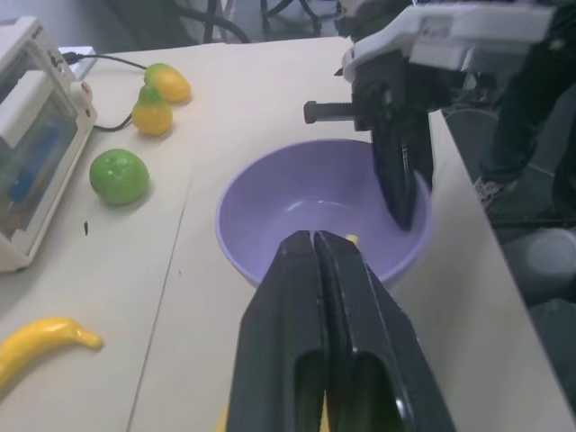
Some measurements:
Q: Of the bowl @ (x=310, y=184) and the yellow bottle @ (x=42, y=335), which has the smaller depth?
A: The bowl
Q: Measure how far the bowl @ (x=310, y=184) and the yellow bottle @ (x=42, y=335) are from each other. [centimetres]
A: 27.1 centimetres
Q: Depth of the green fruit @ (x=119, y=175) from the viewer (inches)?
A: 16.6 inches
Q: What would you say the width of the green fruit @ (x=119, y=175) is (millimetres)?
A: 68 millimetres
